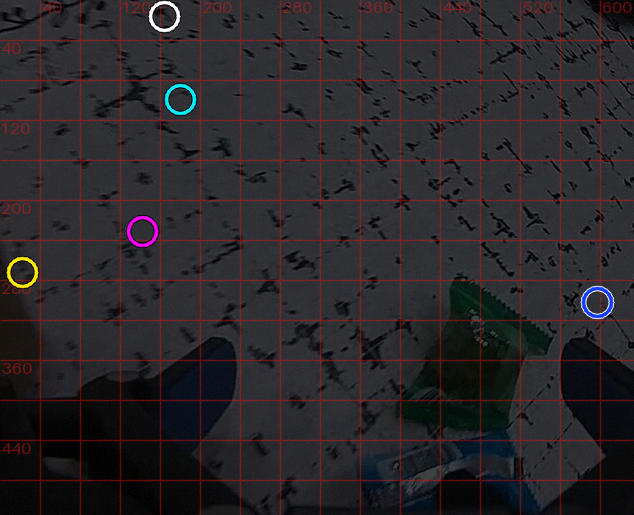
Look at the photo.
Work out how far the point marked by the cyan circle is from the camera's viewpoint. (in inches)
I'd say 10.1 inches.
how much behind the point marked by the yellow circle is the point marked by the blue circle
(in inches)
My estimate is 2.9 inches.
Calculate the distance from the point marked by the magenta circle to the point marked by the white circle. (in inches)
Approximately 4.5 inches.
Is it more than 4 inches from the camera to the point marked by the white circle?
Yes
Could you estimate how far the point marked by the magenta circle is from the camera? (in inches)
The depth is 9.0 inches.
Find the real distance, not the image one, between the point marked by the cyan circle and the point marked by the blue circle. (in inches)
That's roughly 8.9 inches.
